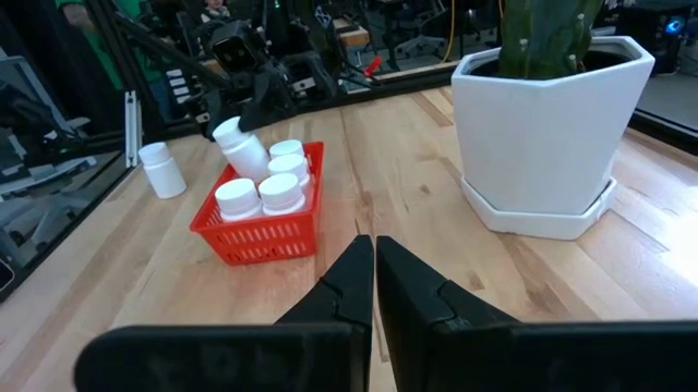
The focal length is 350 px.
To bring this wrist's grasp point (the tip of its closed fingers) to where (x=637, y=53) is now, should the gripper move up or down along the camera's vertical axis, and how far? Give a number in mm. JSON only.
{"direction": "up", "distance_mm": 118}

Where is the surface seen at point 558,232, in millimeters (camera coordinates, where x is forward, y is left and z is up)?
(294, -177, -32)

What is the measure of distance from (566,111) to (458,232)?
0.451 ft

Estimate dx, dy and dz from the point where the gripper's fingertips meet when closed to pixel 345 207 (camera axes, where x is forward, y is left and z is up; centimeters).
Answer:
(29.0, 1.3, 0.3)

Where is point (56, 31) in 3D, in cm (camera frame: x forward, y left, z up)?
(262.6, 217.9, 121.9)

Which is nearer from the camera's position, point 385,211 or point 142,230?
point 385,211

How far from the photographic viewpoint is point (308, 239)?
0.321m

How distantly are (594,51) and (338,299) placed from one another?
32.9 centimetres

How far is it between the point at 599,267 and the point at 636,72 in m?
0.140

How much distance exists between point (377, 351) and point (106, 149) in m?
0.728

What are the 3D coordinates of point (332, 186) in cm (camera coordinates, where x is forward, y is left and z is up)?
(44.4, 1.9, 0.9)

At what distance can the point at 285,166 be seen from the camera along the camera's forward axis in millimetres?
339

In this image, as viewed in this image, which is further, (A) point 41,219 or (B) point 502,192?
(A) point 41,219

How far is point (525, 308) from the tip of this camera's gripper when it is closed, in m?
0.191

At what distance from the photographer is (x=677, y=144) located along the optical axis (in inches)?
15.36

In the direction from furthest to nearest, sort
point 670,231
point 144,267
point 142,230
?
point 142,230
point 144,267
point 670,231

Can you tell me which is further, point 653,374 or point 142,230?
point 142,230

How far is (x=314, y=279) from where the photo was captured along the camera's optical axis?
1.021ft

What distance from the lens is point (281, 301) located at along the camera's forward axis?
0.295 metres

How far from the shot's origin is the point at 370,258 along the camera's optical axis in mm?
86

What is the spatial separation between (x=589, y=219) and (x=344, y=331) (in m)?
0.320

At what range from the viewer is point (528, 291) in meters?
0.260

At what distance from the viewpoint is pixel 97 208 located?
506mm

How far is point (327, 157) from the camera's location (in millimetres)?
518

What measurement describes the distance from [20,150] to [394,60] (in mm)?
4204

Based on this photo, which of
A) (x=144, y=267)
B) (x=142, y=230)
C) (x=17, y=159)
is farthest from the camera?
(x=17, y=159)

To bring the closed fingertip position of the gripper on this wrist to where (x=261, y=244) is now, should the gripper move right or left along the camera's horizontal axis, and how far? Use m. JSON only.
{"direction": "left", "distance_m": 0.088}
